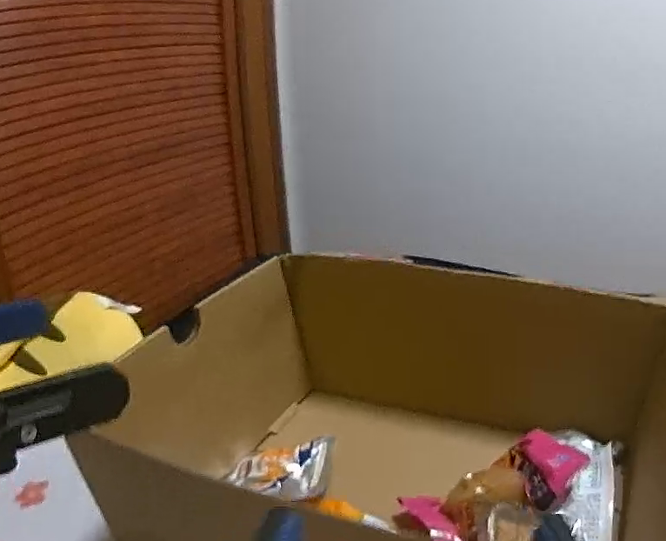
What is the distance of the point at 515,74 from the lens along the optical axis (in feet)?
6.046

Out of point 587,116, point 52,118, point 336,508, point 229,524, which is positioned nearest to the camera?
point 229,524

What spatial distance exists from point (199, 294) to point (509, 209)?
1309 millimetres

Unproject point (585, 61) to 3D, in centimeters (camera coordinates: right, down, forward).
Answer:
(86.6, -80.7, 169.8)

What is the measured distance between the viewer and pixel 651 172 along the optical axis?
1.707 m

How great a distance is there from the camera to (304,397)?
0.454 meters

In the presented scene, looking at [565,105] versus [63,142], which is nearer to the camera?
[63,142]

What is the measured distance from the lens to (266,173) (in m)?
2.264

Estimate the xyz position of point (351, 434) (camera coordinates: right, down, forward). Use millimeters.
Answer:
(13, 126, 401)

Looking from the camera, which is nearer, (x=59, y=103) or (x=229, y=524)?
(x=229, y=524)

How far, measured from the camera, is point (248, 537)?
0.199 meters

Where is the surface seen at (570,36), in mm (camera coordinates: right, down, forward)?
(809, -896, 1693)

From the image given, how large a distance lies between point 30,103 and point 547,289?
875mm

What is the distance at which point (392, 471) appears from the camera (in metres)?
0.357

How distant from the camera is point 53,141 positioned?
2.800 feet

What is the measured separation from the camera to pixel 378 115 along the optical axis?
2168 millimetres

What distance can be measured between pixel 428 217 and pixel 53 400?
2.148 m

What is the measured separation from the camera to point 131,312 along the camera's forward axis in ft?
2.649

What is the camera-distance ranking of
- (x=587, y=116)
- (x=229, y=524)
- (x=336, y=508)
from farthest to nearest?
(x=587, y=116) > (x=336, y=508) > (x=229, y=524)

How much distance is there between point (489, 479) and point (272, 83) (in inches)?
86.20

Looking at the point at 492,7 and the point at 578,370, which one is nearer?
the point at 578,370

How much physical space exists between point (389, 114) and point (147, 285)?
138.5 centimetres

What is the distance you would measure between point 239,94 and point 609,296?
1.134 meters
